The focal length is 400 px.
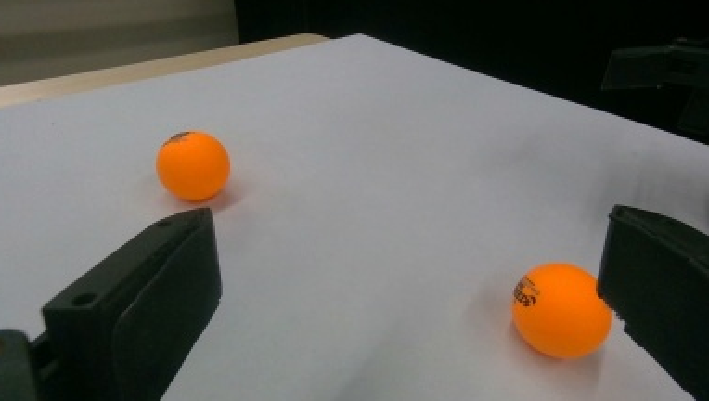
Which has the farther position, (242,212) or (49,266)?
(242,212)

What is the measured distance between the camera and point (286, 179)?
0.893ft

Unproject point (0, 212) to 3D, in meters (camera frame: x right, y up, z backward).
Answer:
(-0.190, -0.006, -0.221)

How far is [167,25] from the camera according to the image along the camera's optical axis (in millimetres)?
1463

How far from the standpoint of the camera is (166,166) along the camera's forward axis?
0.22m

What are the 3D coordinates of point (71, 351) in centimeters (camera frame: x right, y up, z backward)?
(-3.7, -2.0, -5.3)

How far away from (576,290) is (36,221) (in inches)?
10.54

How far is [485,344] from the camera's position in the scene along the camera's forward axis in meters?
0.18

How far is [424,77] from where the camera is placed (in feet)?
1.52

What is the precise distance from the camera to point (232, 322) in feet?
0.59

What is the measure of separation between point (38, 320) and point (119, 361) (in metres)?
0.16

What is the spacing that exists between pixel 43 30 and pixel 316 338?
148.6 centimetres

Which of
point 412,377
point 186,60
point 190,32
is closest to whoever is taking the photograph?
point 412,377

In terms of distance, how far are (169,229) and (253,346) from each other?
11.2cm

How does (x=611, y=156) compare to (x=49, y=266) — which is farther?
(x=611, y=156)

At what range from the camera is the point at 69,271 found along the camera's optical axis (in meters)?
0.19

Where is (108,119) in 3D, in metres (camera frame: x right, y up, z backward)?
(-0.188, 0.062, -0.313)

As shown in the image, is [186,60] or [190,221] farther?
[186,60]

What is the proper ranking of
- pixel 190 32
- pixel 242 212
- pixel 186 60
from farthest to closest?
pixel 190 32, pixel 186 60, pixel 242 212

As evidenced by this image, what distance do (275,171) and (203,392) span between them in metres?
0.15

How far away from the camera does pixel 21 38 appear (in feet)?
3.88

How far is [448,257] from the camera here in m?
0.23

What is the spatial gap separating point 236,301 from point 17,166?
18.3 cm
